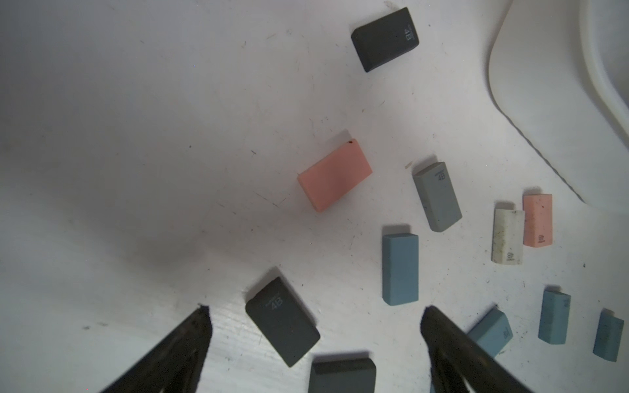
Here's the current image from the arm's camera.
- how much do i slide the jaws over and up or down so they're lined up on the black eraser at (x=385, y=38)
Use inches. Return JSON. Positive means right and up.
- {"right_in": 2, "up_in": 4}
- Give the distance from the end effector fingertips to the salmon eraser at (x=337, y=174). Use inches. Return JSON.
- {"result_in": 3}
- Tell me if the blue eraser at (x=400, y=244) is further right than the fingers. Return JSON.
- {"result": true}
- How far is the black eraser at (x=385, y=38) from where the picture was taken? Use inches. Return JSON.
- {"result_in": 6}
